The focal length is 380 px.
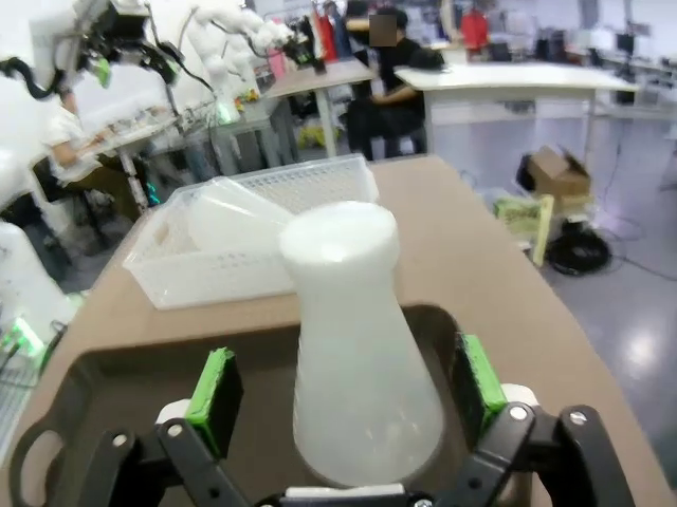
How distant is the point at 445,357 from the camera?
0.990 feet

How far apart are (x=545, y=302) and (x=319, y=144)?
12.019 ft

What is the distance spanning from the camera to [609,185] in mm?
2240

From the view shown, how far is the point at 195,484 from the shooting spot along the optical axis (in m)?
0.073

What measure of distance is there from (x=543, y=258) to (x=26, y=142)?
371.7 centimetres

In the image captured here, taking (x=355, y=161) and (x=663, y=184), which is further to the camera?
(x=663, y=184)

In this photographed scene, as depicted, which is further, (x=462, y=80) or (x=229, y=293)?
(x=462, y=80)

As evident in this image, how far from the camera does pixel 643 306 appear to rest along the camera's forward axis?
1333 millimetres

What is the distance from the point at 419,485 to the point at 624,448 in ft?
0.519

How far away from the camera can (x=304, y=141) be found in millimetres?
3731

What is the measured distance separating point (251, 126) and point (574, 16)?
572.2cm

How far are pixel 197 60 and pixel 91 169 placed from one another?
3.539 feet

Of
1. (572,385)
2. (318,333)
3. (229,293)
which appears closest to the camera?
(318,333)

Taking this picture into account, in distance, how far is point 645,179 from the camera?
225.4cm

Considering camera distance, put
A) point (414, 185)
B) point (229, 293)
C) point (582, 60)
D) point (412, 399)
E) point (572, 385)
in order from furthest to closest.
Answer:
point (582, 60)
point (414, 185)
point (229, 293)
point (572, 385)
point (412, 399)

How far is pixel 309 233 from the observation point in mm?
162

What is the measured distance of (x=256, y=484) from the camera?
23.9 centimetres

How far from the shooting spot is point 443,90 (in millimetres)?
1464

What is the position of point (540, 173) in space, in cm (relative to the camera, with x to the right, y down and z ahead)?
(106.7, -47.9, 182.0)

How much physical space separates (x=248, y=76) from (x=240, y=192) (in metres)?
2.628

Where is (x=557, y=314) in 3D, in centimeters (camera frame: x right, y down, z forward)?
(20.9, 4.9, 32.6)

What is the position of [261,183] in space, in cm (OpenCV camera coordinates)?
(-11.3, -11.7, 54.2)
